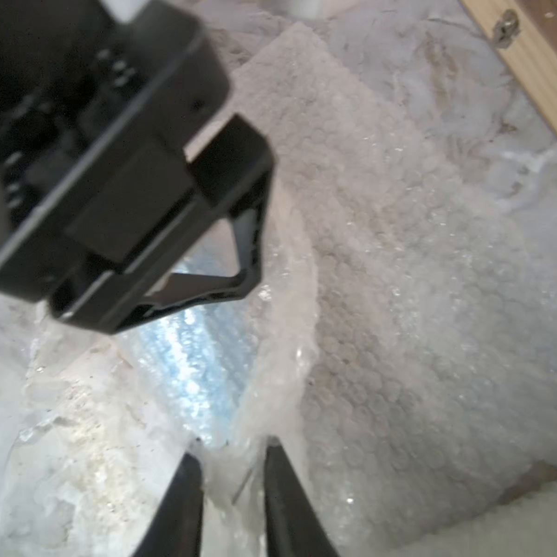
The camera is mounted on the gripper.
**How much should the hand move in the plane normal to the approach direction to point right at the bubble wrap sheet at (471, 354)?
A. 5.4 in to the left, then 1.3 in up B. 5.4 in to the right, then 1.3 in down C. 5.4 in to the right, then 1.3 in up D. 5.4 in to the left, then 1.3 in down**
B

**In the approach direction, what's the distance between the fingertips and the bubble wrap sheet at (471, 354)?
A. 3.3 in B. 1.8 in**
A

